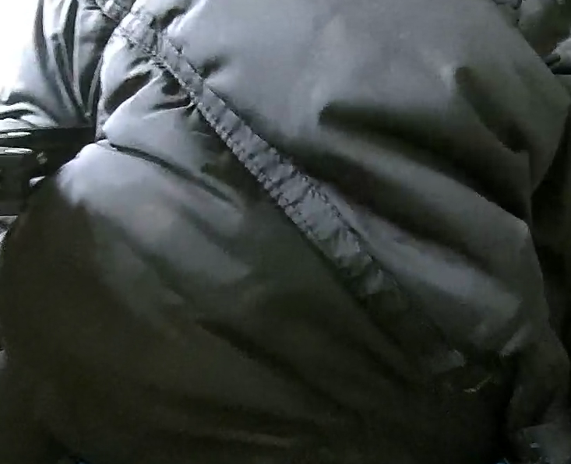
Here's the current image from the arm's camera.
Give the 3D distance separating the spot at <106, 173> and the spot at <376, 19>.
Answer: About 7.0 centimeters.
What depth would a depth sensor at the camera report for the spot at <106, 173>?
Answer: About 10.8 centimeters.
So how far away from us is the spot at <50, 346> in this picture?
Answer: About 10.8 centimeters.
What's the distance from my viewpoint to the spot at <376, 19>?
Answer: About 9.5 centimeters.
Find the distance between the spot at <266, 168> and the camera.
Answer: About 9.6 centimeters.
